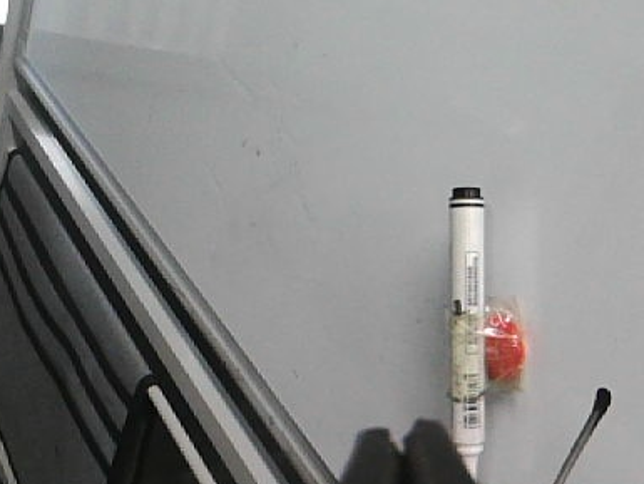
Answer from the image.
What depth does the camera see the spot at <79, 235> at?
0.774 m
How far do you reckon the marker at <465, 314> is from the spot at <111, 329>?
0.432 m
What distance is there between the spot at <355, 186> and the spot at <407, 377>?
0.107 m
Tell me which of the marker at <465, 314> and the spot at <111, 329> sits nearer to the lens.
the marker at <465, 314>
Does the spot at <566, 330> or the spot at <407, 377> sit farther from the camera?
the spot at <407, 377>
Need depth of the spot at <250, 200> from the camera.
0.534 m
How distant is the spot at <566, 330> from the spot at <250, 200>?
0.259 m
Find the real distance, not the image one, between the spot at <169, 273> and the spot at <79, 235>.
0.195 m
